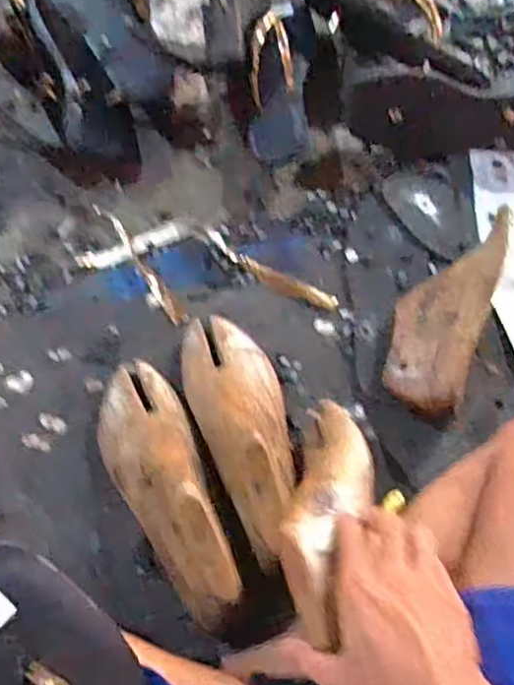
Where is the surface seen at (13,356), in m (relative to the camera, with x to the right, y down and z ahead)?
(-0.234, 0.014, 0.634)

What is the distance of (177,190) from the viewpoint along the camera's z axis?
73.6 centimetres

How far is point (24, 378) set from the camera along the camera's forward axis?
0.624m

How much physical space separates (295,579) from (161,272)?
13.50 inches

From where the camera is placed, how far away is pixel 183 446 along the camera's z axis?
554mm

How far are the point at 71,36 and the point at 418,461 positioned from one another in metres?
0.574

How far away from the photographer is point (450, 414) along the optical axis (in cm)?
60.5

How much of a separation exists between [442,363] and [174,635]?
0.328m

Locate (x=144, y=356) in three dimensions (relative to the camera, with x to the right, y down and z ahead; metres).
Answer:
(-0.108, 0.014, 0.635)

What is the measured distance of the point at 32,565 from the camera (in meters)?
0.300

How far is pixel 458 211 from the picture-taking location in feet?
2.391

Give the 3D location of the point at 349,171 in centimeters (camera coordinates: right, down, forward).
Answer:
(10.4, -19.2, 75.2)

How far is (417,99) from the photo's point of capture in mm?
758

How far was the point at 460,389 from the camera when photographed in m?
0.597

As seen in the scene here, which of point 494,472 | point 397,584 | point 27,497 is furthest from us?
point 27,497

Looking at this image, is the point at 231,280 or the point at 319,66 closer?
the point at 231,280

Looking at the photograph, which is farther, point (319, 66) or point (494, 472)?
point (319, 66)

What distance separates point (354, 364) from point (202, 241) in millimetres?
208

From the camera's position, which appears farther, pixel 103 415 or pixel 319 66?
pixel 319 66

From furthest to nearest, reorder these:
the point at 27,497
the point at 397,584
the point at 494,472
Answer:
the point at 27,497 → the point at 494,472 → the point at 397,584

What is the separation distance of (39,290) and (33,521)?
23.2 cm

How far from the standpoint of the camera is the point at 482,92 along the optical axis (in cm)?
74.9

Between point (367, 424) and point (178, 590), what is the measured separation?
0.747ft
